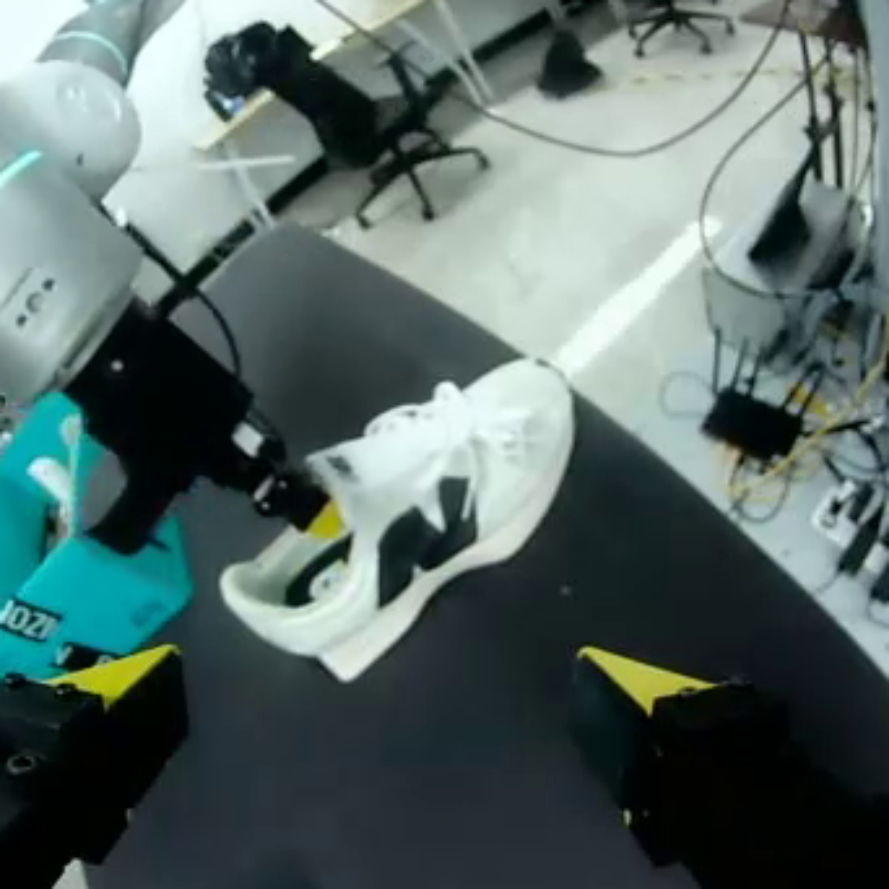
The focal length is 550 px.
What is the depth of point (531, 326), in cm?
158.0
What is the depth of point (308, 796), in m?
0.358
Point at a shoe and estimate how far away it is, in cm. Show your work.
Position in the image: (450, 479)
Endpoints: (251, 630), (567, 385)
Apparent span = sqrt((567 - 251)**2 + (630 - 385)**2) = 400 px
Physical span ~ 28.4 cm
Depth = focal length * physical span / apparent span = 550 * 28.4 / 400 = 39.0 cm
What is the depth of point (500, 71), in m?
2.853
